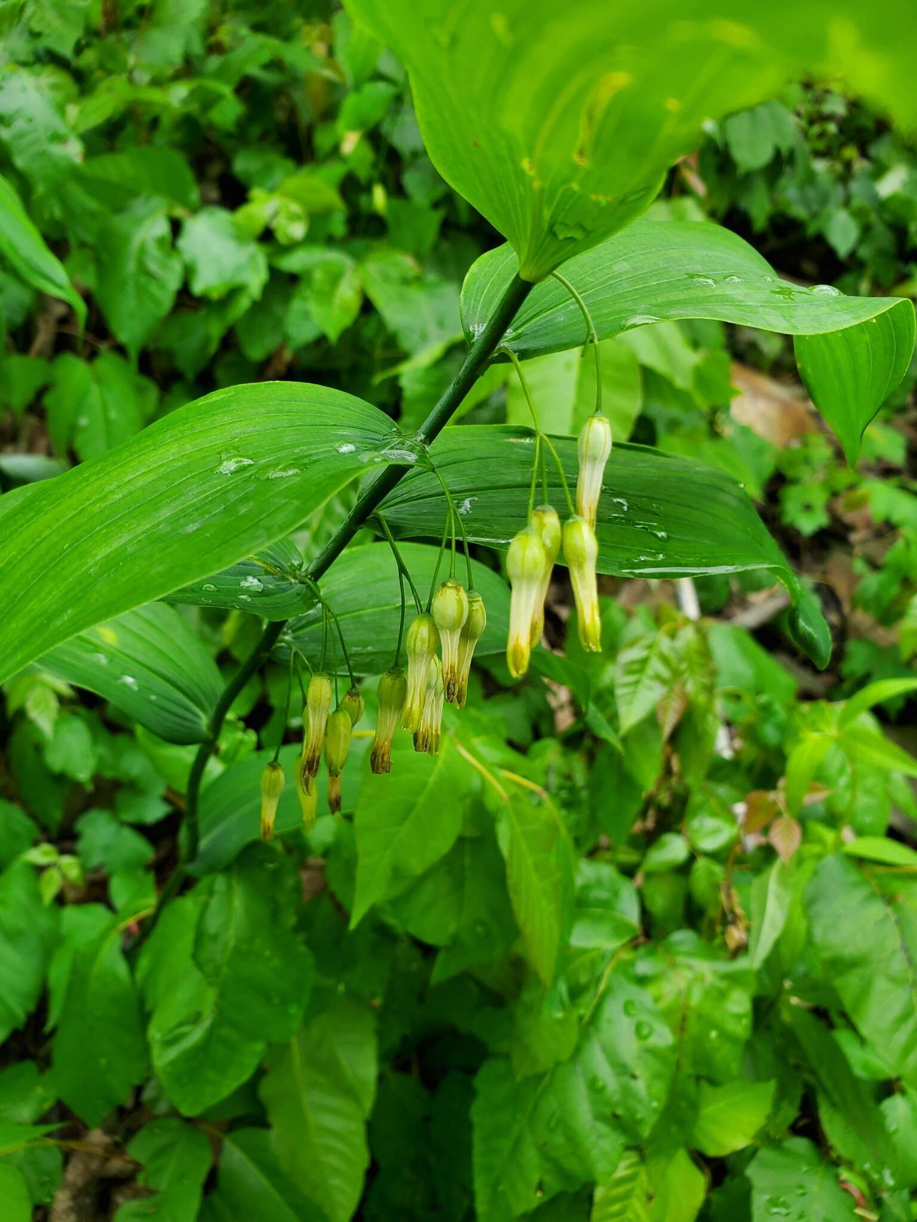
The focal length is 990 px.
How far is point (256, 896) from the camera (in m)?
0.228
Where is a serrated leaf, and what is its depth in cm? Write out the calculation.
Position in the image: (100, 1030)
Opposite edges: (93, 1126), (113, 918)
Size in the image = √((113 - 93)² + (1126 - 918)²) = 209 px
Real size ≈ 5.1 cm
Depth = focal length · real size / size in the image = 990 · 5.1 / 209 = 24.2 cm
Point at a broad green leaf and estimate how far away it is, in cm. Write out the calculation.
Position in the image: (628, 516)
Opposite edges: (409, 475), (768, 534)
Size in the image = √((768 - 409)² + (534 - 475)²) = 364 px
Real size ≈ 5.9 cm
Depth = focal length · real size / size in the image = 990 · 5.9 / 364 = 16.0 cm
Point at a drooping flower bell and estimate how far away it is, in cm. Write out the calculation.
Position in the image: (523, 595)
Opposite edges: (516, 678), (529, 527)
Size in the image = √((529 - 516)² + (678 - 527)²) = 152 px
Real size ≈ 2.0 cm
Depth = focal length · real size / size in the image = 990 · 2.0 / 152 = 13.0 cm
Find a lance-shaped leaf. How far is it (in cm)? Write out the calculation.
Position in the image: (380, 605)
Opposite edges: (290, 627), (505, 583)
Size in the image = √((505 - 290)² + (627 - 583)²) = 219 px
Real size ≈ 4.5 cm
Depth = focal length · real size / size in the image = 990 · 4.5 / 219 = 20.3 cm
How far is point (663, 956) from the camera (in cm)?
24.4
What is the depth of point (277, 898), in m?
0.229
